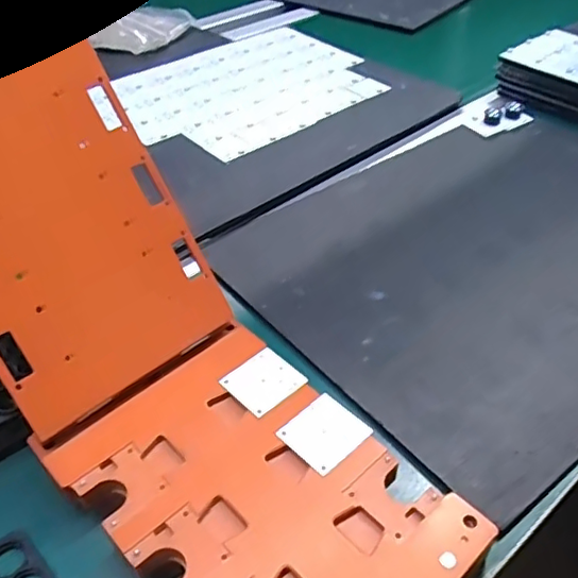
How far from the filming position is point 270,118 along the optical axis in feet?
2.501

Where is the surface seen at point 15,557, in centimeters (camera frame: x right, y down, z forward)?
(-16.9, 16.5, 37.7)

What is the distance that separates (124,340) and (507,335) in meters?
0.307

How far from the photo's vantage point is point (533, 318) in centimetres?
52.2

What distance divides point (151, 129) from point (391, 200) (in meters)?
0.306

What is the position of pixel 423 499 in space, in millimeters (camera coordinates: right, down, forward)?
(81, 126, 367)

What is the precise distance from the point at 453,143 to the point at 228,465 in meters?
0.503

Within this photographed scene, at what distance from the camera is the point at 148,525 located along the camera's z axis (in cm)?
35.8

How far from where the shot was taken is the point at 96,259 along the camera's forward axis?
415 millimetres

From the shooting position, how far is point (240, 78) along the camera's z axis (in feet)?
2.778

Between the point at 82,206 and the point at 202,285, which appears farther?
the point at 202,285

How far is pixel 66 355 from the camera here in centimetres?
39.9

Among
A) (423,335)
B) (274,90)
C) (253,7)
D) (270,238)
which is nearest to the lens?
(423,335)

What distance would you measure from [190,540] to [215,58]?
0.722 m

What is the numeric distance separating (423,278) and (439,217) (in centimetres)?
9.8

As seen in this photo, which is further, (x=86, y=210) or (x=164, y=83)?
(x=164, y=83)

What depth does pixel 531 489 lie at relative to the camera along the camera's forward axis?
407mm

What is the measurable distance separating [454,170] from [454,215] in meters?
0.084

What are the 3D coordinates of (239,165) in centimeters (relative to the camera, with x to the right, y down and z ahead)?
(-5.5, -13.9, 68.8)

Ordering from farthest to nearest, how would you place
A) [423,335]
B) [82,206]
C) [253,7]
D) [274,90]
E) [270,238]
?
[253,7] > [274,90] > [270,238] > [423,335] > [82,206]

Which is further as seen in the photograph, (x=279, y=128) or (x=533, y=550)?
(x=533, y=550)

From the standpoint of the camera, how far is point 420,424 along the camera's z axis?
0.444 m

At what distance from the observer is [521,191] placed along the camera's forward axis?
2.110ft
